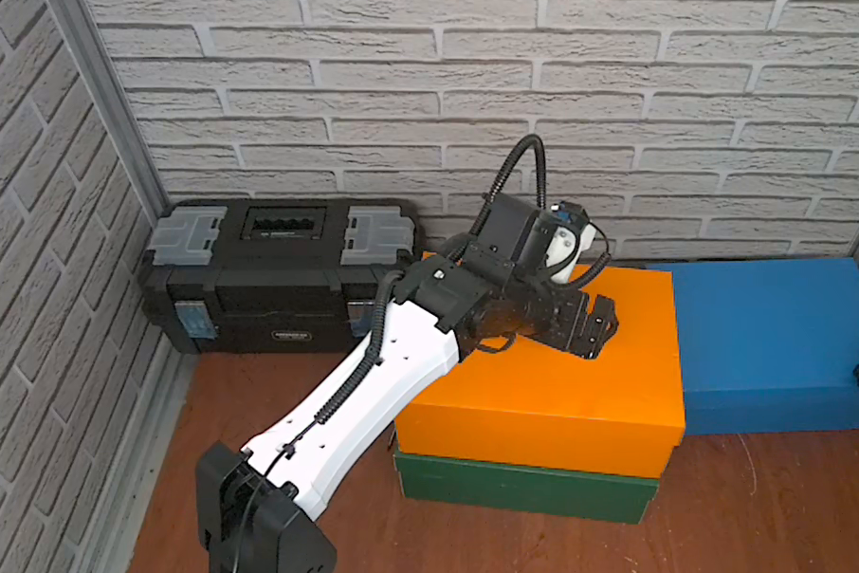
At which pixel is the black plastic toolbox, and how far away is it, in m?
(215, 275), 0.990 m
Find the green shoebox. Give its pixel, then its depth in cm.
(433, 478), 89.6 cm
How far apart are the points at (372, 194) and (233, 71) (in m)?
0.27
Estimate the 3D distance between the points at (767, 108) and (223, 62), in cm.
78.8
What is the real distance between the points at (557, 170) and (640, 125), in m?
0.14
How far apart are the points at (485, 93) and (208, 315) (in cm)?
52.4
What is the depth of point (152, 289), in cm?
99.0
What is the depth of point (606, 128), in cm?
104.7
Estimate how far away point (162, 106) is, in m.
1.01
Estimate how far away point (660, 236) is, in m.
1.21
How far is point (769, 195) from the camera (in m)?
1.14
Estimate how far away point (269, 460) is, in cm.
49.0
